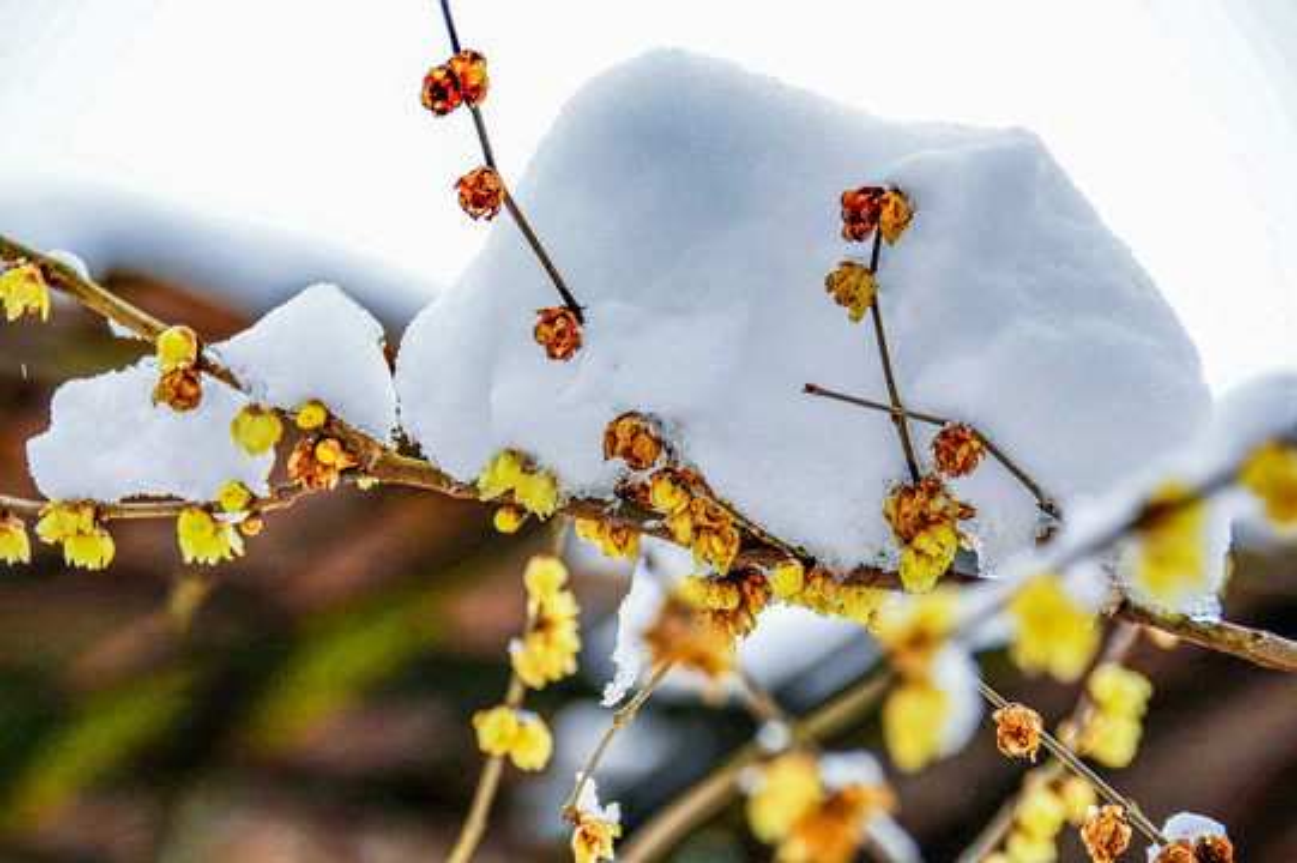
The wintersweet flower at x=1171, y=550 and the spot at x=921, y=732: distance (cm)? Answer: 7.0 cm
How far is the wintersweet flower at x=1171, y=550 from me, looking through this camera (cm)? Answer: 20.0 cm
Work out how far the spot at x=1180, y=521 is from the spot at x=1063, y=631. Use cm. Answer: 3.5 cm
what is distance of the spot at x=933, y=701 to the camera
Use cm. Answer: 18.1 cm
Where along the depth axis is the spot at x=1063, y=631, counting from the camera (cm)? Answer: 18.9 cm
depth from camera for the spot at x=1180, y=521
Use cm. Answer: 19.5 cm
